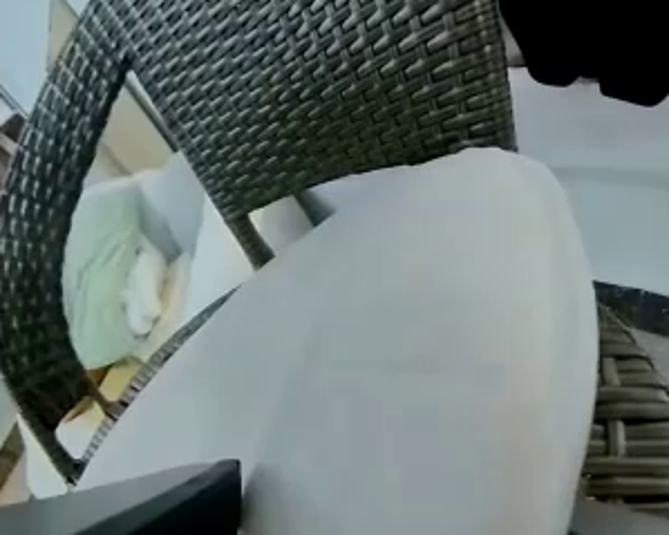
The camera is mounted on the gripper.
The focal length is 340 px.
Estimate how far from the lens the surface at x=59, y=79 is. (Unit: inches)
about 9 inches

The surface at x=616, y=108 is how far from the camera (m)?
about 0.24 meters

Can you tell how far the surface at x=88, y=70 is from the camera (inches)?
about 10 inches

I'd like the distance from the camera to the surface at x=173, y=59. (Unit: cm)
about 24 centimeters

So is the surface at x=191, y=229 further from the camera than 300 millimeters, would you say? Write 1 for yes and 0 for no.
1

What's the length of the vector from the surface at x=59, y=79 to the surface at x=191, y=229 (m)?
about 0.50 meters

